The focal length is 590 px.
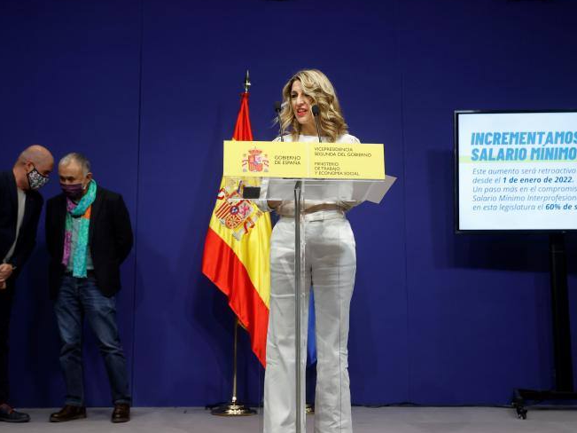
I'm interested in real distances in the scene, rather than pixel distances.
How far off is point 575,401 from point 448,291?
110cm

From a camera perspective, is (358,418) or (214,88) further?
(214,88)

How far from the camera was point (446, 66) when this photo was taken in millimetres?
4275

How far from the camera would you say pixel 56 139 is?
400 cm

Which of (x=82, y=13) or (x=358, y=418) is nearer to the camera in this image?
(x=358, y=418)

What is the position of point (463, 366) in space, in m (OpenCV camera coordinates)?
(1.18, 1.02, 3.98)

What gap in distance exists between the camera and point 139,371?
12.6 feet

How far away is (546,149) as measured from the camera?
3850mm

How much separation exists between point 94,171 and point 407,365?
98.4 inches

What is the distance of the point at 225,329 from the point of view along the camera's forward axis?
3.91 metres

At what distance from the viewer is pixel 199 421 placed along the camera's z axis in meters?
3.35

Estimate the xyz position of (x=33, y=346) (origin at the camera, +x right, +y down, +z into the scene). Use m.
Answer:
(-1.67, 0.85, 3.80)

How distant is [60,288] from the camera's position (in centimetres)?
347

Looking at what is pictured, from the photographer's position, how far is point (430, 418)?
3.49 m

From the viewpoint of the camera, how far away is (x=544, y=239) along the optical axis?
4109mm

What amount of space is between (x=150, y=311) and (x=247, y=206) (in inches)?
38.3

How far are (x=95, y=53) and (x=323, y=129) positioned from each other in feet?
8.04

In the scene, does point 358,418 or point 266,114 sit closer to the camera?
point 358,418

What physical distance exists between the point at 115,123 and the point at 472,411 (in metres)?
3.05

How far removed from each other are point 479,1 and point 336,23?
108 cm

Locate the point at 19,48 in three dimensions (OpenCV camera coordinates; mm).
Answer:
(-1878, -1171, 4072)
